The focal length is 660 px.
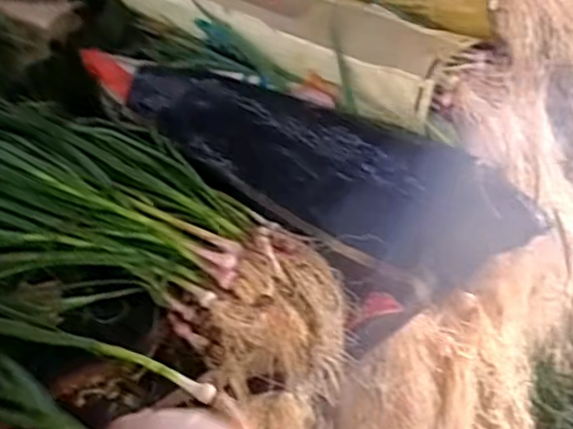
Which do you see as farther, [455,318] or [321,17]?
[321,17]

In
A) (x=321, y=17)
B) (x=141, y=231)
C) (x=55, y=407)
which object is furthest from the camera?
(x=321, y=17)

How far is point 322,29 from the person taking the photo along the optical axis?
30.89 inches

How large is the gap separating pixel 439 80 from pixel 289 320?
0.334 m

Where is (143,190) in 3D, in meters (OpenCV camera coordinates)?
(-0.150, -0.025, 0.686)

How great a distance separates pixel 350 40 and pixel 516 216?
0.291 metres

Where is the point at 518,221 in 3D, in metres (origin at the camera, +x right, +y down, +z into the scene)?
(0.222, 0.006, 0.625)

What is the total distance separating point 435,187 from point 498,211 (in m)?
0.069

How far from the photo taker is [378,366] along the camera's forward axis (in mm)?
613

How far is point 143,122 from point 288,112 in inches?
7.77

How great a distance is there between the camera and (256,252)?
0.614 m

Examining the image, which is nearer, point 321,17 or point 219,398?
point 219,398

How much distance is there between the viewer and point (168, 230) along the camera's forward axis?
63.9 cm

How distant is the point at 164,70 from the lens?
2.793 feet

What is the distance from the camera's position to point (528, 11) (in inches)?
28.56

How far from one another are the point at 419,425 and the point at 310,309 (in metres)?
0.173

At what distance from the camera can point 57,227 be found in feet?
2.144

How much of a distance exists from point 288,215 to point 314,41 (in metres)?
0.225

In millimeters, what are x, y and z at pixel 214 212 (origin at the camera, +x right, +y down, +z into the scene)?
(-75, -2, 679)

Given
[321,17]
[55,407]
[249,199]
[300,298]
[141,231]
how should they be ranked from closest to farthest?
1. [55,407]
2. [300,298]
3. [141,231]
4. [249,199]
5. [321,17]

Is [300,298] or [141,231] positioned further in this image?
[141,231]

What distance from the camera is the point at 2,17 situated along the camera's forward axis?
0.948 metres

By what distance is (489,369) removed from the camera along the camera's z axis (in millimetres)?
687
